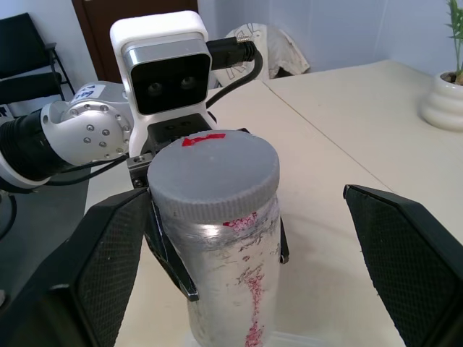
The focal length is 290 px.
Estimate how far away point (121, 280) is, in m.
0.07
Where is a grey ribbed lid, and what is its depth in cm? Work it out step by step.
Position in the image: (218, 180)
Edge pixels: (147, 176), (278, 176)
Size in pixels = 278 - 147 = 131 px
Physical size ≈ 4.9 cm
Depth = focal length · physical size / size in pixels = 290 · 4.9 / 131 = 10.8 cm
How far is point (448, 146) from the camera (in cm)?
44.9
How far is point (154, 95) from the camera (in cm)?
16.0
